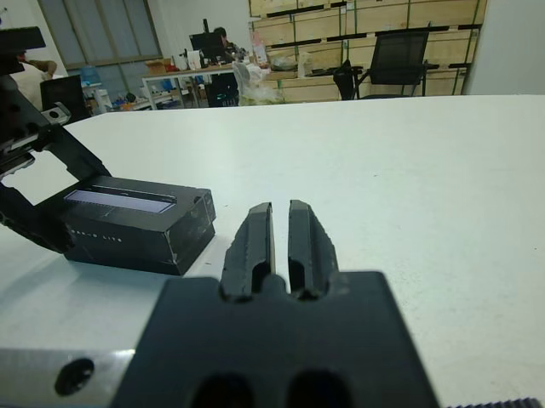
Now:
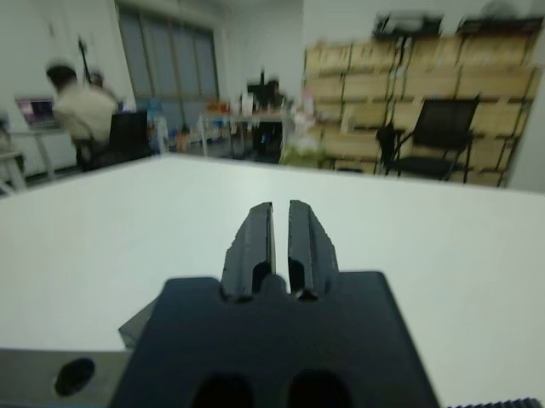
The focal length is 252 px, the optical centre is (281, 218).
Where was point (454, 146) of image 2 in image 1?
[410, 80]
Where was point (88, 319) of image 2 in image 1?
[21, 244]
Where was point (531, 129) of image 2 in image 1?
[482, 54]
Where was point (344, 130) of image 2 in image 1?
[301, 74]
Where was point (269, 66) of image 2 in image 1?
[212, 12]
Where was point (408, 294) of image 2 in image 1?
[351, 177]
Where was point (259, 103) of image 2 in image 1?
[207, 58]
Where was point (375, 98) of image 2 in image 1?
[329, 37]
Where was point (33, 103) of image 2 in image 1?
out of view
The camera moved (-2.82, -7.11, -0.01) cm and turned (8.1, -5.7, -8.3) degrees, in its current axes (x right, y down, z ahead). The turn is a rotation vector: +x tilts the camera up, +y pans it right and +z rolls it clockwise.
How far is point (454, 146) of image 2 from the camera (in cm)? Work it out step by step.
Match in image 1: (410, 80)
Lens distortion: small
Corrected for the turn = (410, 80) rotated by (-8.1, 5.7, 8.3) degrees = (451, 138)
Parallax in y = 138 - 146 = -8 px, too small to triangulate
Estimated depth ≈ 198.3 cm
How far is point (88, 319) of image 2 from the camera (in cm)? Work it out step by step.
Match in image 1: (21, 244)
Lens distortion: too large to triangulate
Estimated depth ≈ 23.4 cm
